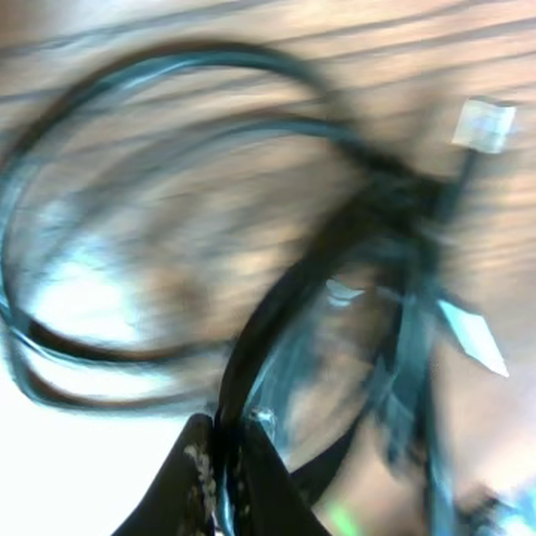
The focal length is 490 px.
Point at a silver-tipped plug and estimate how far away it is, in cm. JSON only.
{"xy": [487, 118], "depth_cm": 16.2}
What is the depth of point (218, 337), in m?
0.162
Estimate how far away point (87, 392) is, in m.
0.149
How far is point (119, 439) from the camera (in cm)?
16.9
